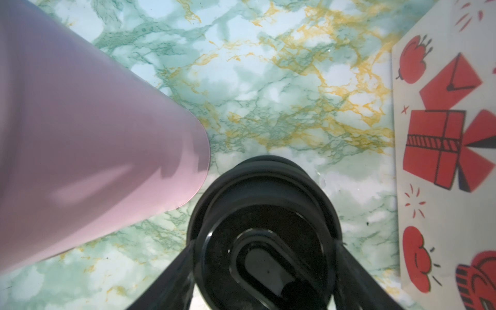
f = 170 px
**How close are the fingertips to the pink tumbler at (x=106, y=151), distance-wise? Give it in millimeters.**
around 83 millimeters

